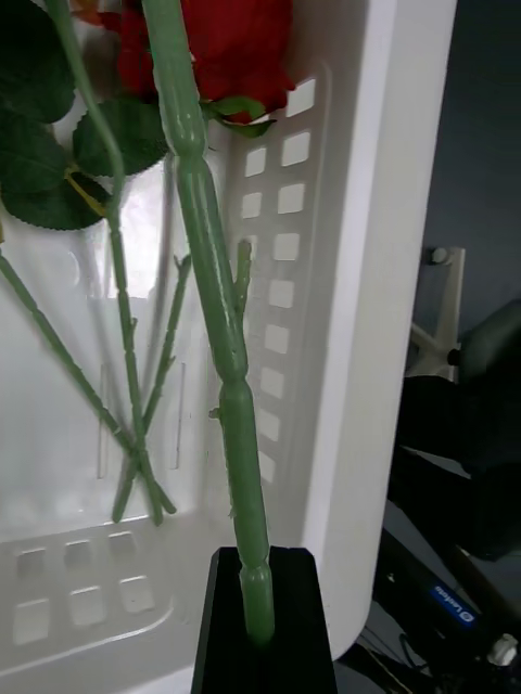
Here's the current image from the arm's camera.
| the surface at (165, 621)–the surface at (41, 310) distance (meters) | 0.17 |
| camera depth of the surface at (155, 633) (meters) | 0.21 |
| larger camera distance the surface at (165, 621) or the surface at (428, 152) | surface at (428, 152) |
